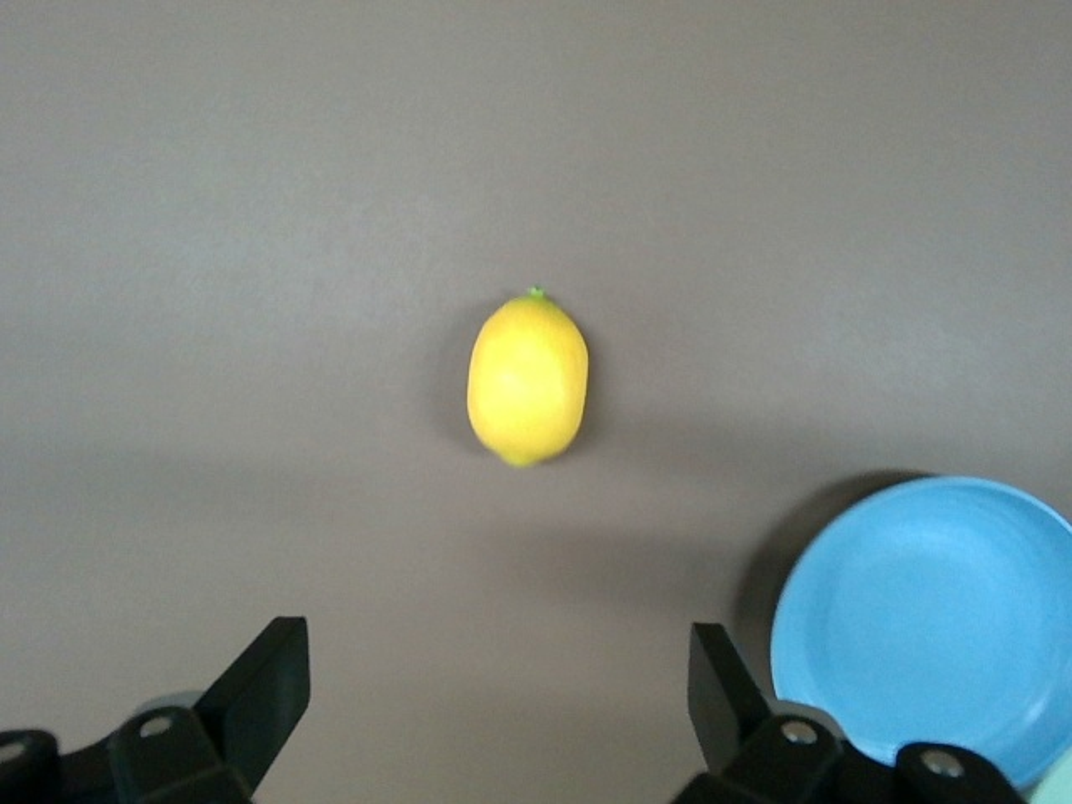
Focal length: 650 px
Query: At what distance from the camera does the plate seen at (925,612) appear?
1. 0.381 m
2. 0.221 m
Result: 1
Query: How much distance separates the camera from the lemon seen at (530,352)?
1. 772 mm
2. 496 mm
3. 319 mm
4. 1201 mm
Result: 3
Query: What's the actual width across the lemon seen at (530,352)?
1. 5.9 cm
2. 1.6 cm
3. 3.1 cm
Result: 1
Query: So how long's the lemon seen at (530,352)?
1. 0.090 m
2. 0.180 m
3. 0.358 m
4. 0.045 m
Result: 1
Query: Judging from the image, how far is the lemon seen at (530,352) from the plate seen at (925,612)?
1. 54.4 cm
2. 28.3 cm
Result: 2
